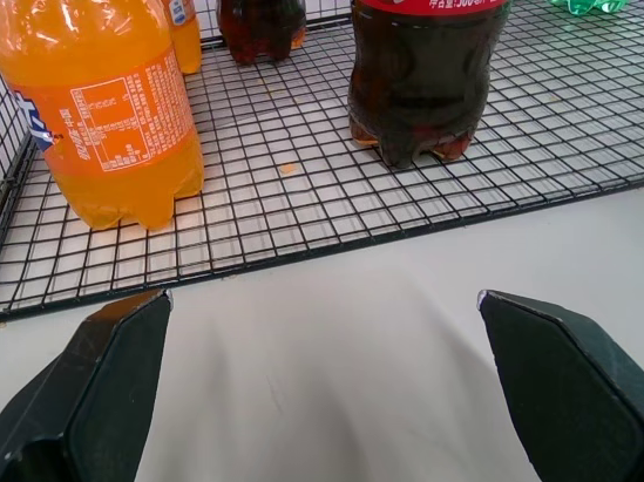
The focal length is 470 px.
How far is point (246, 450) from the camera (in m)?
0.133
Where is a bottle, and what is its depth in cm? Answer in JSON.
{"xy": [89, 69], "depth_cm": 15.9}
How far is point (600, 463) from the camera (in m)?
0.065
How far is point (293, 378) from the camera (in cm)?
14.9
